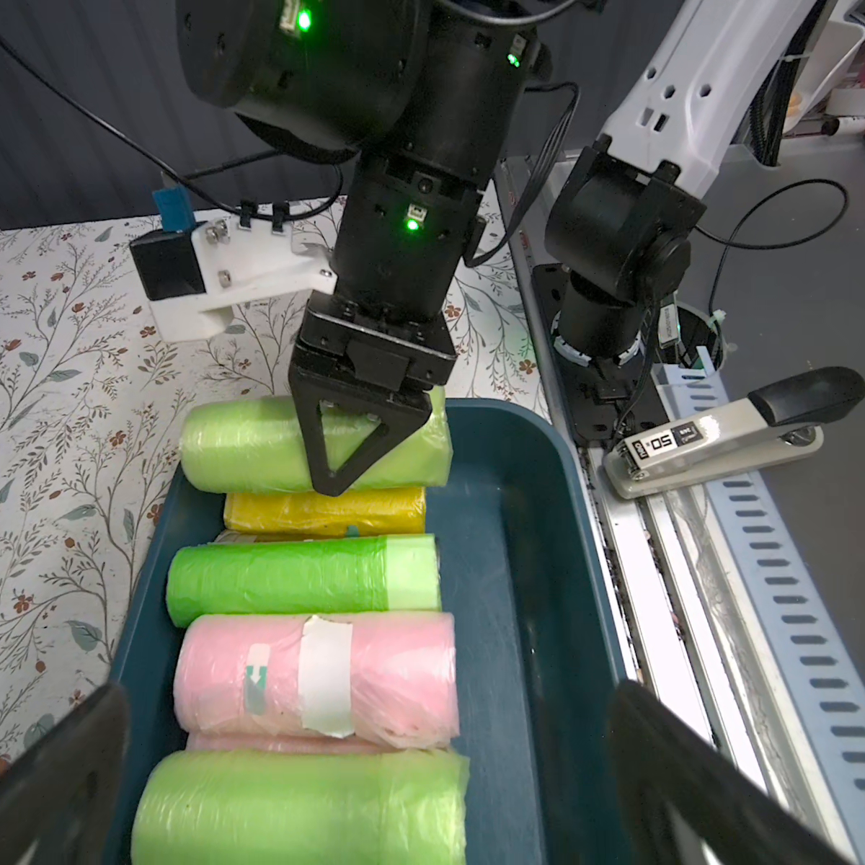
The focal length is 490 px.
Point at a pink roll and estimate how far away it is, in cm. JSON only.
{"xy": [241, 686], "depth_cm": 22.0}
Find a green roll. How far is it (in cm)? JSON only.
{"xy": [231, 806], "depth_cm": 19.6}
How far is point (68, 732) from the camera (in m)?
0.08
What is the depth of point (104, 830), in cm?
8.7
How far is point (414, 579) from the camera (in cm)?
24.6
